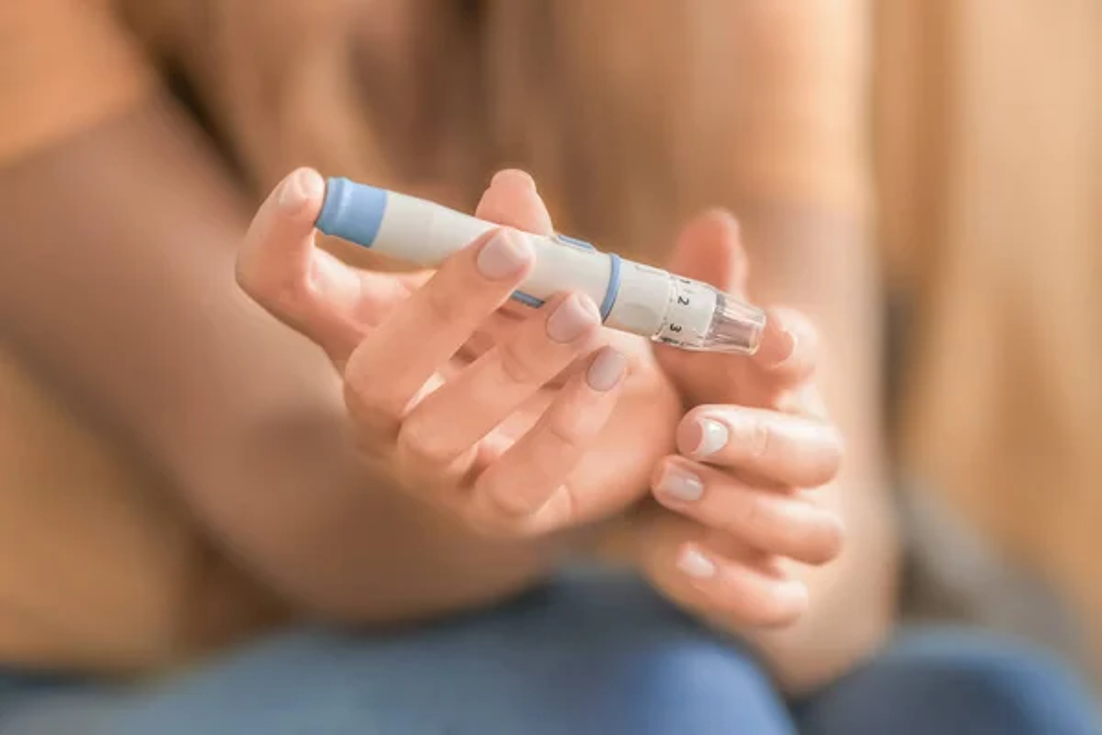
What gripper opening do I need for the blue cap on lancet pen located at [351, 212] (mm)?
roughly 14 millimeters
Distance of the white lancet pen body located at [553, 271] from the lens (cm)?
Estimated at 40.2 centimeters.
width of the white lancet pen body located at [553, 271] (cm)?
Around 1.7 centimeters across.
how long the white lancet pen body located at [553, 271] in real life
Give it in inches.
I make the white lancet pen body located at [553, 271] about 4.3 inches.
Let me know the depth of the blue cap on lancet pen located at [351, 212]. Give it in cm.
That's 38.1 centimeters.
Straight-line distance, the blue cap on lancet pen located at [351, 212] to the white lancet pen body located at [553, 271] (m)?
The distance is about 0.051 meters.
